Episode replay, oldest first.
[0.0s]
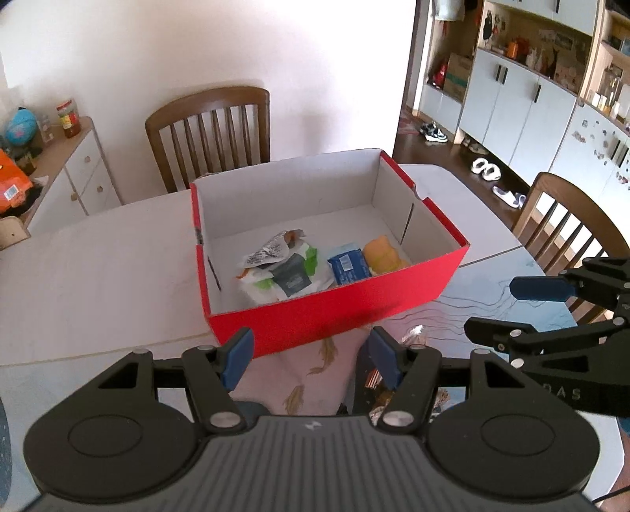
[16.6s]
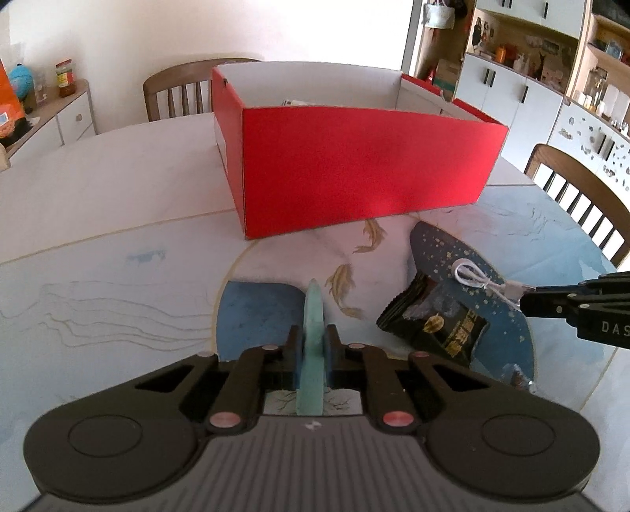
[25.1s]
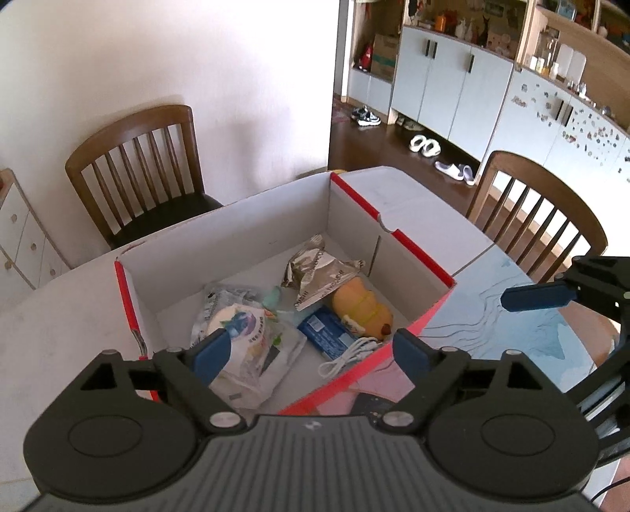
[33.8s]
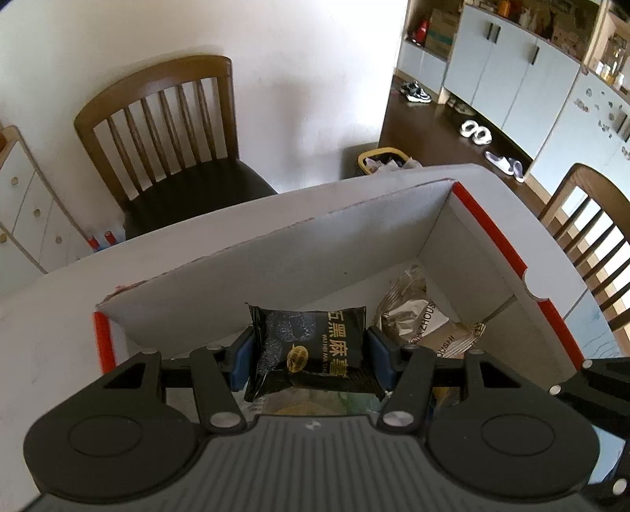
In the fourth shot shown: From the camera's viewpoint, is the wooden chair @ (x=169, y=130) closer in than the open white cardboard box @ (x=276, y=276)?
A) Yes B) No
B
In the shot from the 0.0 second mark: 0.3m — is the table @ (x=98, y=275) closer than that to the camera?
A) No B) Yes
A
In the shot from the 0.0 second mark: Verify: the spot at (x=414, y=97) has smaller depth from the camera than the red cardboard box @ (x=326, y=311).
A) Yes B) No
B
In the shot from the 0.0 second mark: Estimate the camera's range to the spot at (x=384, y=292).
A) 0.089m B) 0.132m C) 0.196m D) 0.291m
D
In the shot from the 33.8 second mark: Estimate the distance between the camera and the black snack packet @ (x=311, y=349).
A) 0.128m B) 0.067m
A
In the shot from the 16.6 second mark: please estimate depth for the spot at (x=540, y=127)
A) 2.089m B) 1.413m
B
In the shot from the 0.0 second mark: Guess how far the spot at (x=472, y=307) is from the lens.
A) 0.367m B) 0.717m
A
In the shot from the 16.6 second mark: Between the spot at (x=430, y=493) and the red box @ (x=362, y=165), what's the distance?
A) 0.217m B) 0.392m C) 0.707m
A
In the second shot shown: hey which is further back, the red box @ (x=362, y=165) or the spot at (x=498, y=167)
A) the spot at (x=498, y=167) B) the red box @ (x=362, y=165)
A
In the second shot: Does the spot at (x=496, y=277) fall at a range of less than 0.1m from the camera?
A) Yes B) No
B
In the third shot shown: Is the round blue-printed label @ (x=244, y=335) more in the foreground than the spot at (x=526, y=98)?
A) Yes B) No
A
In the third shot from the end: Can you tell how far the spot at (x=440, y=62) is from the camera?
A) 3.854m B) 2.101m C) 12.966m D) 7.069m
B
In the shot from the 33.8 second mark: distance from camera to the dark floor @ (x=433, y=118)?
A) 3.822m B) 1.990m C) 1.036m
B
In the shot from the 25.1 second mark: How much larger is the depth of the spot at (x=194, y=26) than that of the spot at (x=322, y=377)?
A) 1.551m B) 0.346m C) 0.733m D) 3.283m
B
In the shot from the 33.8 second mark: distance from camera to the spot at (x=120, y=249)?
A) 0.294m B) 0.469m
A
